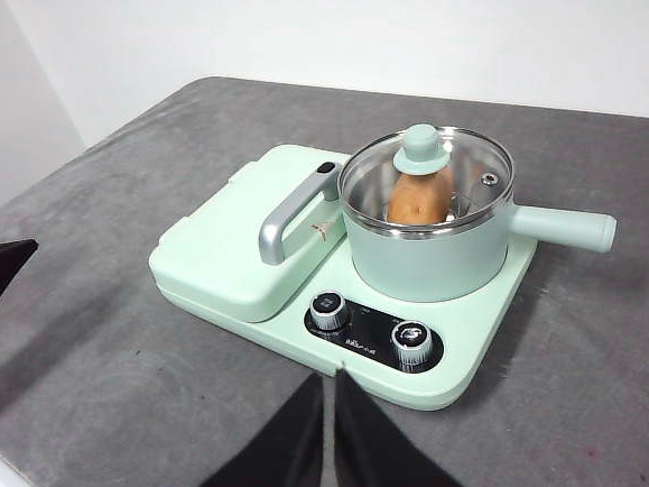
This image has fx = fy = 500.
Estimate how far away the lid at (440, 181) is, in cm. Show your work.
Real size ≈ 15.2 cm
Edge pixels: (339, 181), (511, 181)
Size in pixels = 511 − 339 = 172 px
Depth = focal length × real size / size in pixels = 500 × 15.2 / 172 = 44.2 cm
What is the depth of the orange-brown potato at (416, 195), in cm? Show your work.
Real size ≈ 5.5 cm
Edge pixels: (391, 195), (451, 195)
Size in pixels = 451 − 391 = 60 px
Depth = focal length × real size / size in pixels = 500 × 5.5 / 60 = 45.8 cm
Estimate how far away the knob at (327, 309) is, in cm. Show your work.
Real size ≈ 3.7 cm
Edge pixels: (322, 292), (335, 329)
Size in pixels = √((335 − 322)² + (329 − 292)²) = 39 px
Depth = focal length × real size / size in pixels = 500 × 3.7 / 39 = 47.4 cm
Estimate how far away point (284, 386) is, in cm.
49.5
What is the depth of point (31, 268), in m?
0.72
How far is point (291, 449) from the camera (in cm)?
8.5
